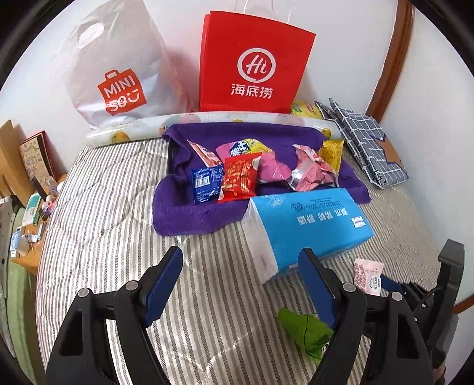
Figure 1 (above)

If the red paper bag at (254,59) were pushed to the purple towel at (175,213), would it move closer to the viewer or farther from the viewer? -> closer
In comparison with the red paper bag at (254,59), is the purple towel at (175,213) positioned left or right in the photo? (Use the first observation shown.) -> left
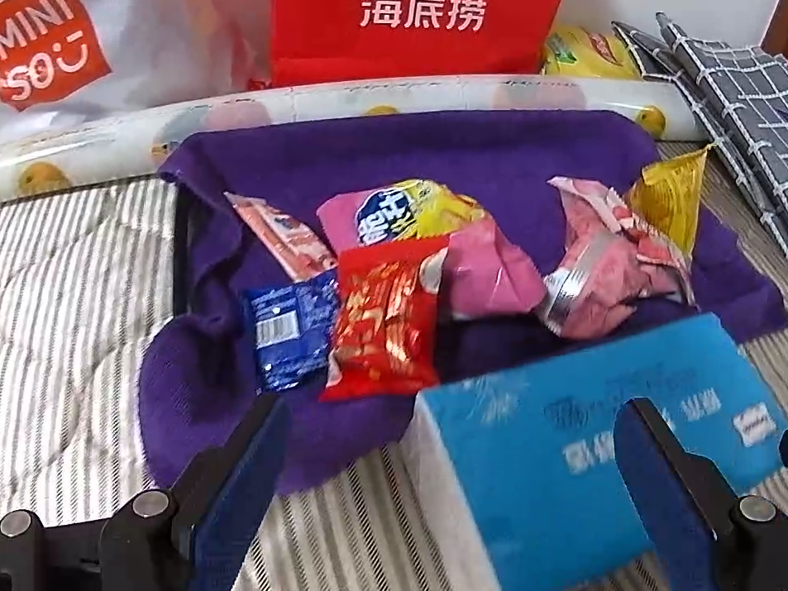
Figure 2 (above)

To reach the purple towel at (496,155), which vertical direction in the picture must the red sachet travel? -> up
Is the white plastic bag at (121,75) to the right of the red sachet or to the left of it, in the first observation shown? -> left
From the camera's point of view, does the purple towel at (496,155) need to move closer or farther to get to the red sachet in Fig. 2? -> closer
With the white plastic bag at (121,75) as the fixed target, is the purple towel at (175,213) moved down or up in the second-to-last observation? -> up
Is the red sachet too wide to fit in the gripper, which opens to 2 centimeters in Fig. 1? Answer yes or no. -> yes
